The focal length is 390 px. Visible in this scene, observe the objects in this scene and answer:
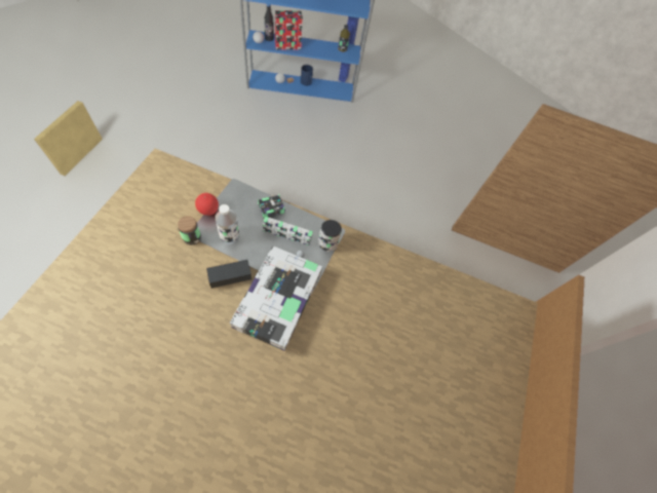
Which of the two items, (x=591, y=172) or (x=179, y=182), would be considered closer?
(x=179, y=182)

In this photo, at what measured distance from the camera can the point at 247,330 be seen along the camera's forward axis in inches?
46.86

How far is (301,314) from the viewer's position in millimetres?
1277

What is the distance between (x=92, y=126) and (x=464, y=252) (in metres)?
2.285

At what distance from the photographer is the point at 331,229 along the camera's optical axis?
4.393 ft

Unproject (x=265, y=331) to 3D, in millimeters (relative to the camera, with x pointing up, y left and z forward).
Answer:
(-262, 196, 1195)

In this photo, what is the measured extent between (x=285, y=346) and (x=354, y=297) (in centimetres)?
29.9

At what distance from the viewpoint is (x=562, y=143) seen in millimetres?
1604

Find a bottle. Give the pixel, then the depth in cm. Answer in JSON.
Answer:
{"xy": [227, 225], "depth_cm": 128.3}

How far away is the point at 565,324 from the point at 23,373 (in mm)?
1623

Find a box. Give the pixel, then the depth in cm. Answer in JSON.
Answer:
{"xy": [286, 231], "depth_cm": 138.8}

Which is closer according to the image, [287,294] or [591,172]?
[287,294]

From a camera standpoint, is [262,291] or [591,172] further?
[591,172]

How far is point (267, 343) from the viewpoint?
1.228 meters

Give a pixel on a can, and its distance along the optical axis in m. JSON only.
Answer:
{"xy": [330, 235], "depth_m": 1.327}

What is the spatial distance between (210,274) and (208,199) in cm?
28.6

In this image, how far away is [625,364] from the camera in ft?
6.661

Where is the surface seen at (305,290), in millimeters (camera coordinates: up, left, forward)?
(-144, 76, 1277)

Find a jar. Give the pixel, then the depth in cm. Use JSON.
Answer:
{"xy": [189, 230], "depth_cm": 128.6}

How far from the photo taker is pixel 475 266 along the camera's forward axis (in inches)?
87.32

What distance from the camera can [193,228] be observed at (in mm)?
1293
